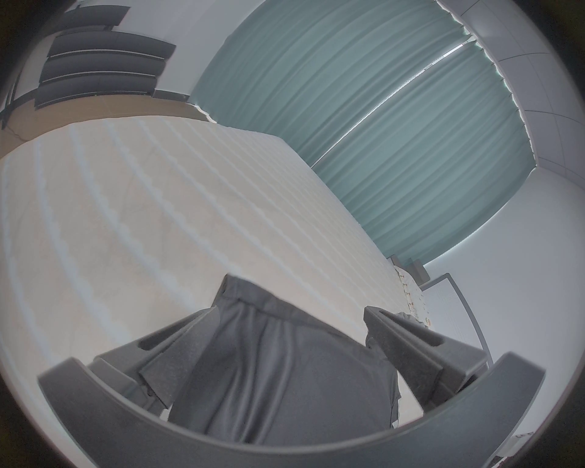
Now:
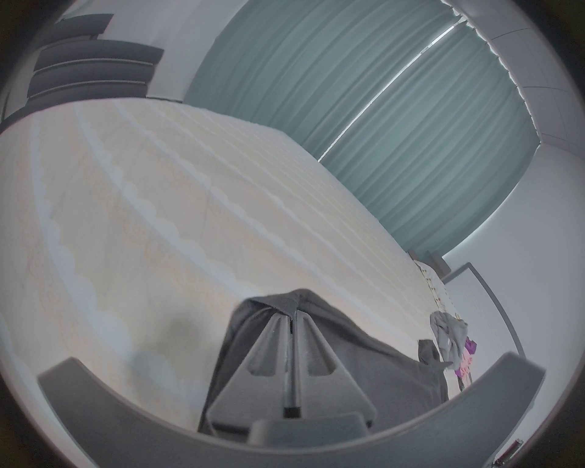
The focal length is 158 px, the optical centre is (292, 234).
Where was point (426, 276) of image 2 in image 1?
[403, 282]
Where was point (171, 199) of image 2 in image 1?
[194, 214]
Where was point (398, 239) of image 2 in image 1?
[382, 244]
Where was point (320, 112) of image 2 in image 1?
[318, 120]
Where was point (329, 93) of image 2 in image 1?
[328, 103]
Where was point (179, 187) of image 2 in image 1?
[197, 206]
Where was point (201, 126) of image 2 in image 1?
[208, 146]
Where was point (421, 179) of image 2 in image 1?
[408, 191]
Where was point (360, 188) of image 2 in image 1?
[348, 194]
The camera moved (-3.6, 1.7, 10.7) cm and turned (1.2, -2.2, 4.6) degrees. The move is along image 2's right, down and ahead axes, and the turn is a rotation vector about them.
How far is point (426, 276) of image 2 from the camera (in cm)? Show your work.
Match in image 1: (403, 282)
Lens distortion: too large to triangulate
Estimated depth ≈ 100.3 cm
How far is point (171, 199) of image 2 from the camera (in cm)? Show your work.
Match in image 1: (194, 214)
Lens distortion: too large to triangulate
Estimated depth ≈ 12.1 cm
